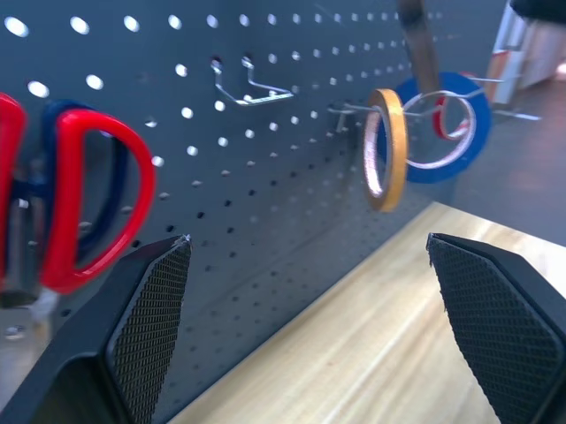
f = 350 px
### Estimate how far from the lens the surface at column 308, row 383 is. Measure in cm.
Depth: 33.1 cm.

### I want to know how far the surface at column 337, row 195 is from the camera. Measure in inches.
I'd say 14.2 in.

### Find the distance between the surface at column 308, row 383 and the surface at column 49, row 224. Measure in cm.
Best guess: 27.8 cm.

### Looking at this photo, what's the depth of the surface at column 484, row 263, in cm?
Around 7.8 cm.

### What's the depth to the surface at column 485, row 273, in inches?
It's roughly 3.1 in from the lens.

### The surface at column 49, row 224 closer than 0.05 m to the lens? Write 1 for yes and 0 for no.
0

